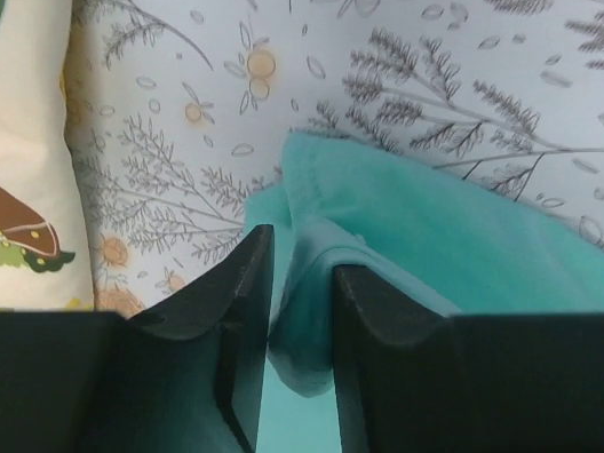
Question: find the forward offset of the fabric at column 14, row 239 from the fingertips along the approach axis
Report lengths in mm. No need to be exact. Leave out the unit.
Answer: 41

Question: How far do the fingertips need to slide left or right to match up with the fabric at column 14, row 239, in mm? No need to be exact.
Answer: left 144

